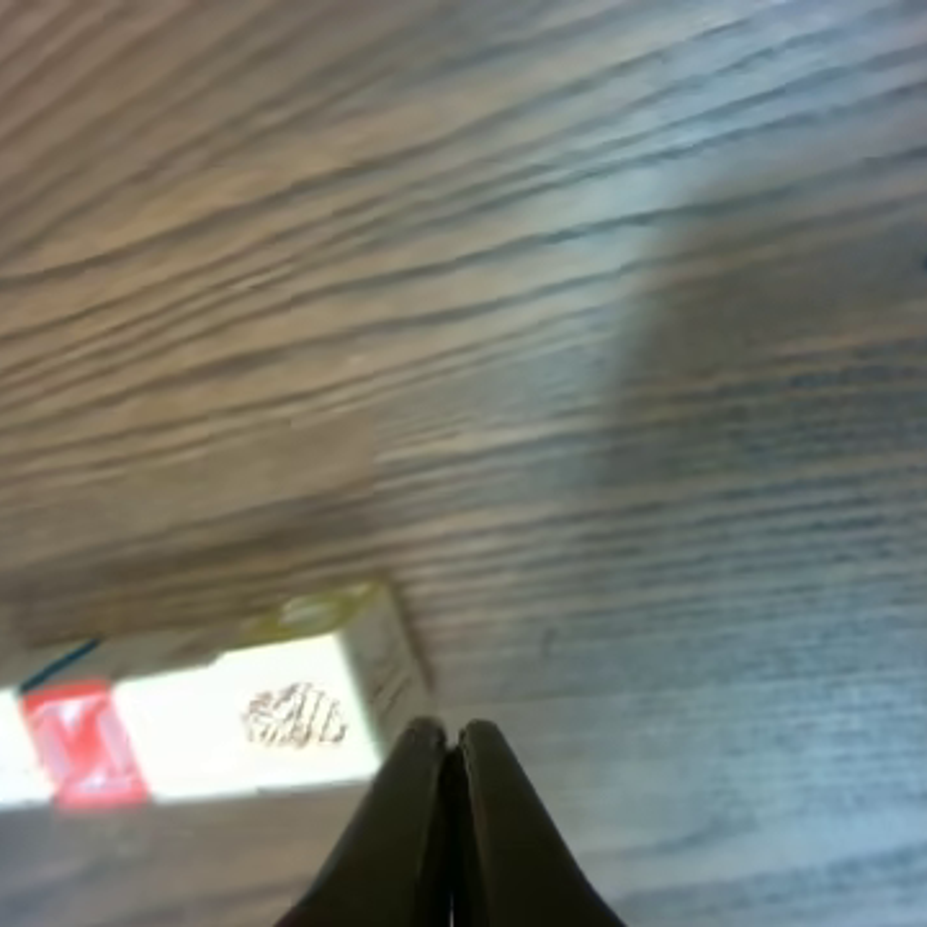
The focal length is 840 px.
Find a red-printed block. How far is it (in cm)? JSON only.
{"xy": [75, 724], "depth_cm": 19.0}
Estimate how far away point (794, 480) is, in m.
0.153
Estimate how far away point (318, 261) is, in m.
0.174
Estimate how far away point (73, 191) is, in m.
0.190
